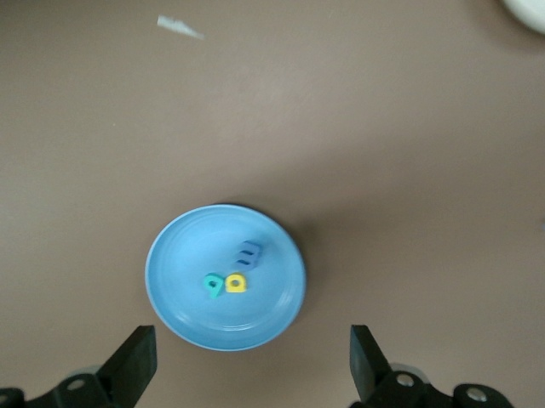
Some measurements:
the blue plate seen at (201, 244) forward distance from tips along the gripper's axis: 25.3 cm
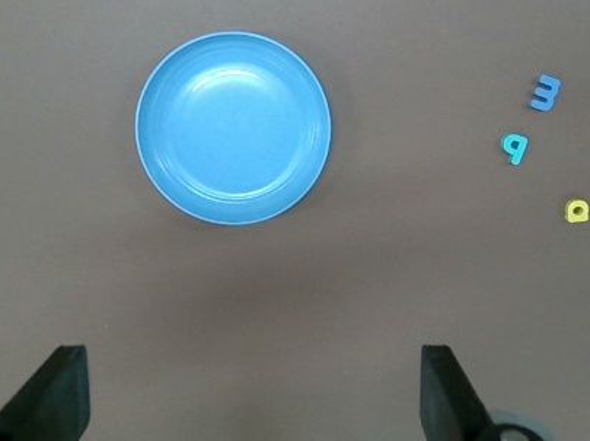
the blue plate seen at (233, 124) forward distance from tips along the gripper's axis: 43.0 cm
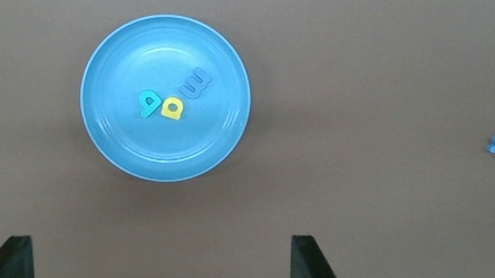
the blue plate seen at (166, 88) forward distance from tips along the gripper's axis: 36.4 cm
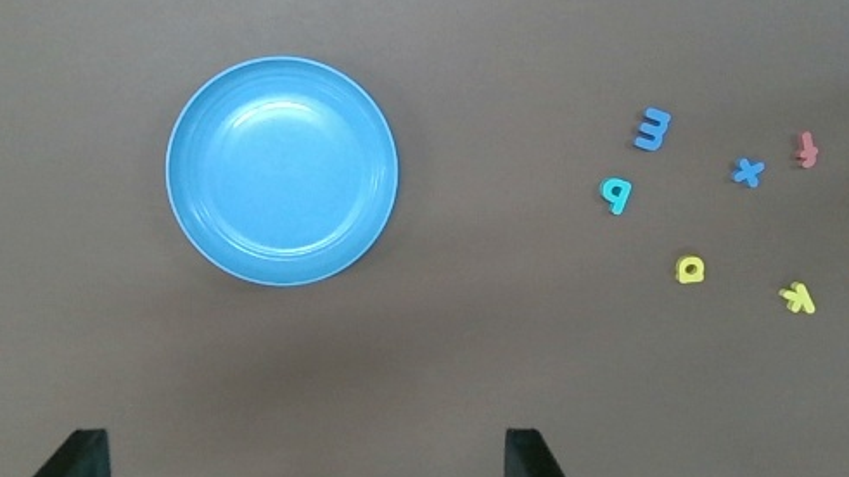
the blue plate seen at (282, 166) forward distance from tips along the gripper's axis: 43.0 cm
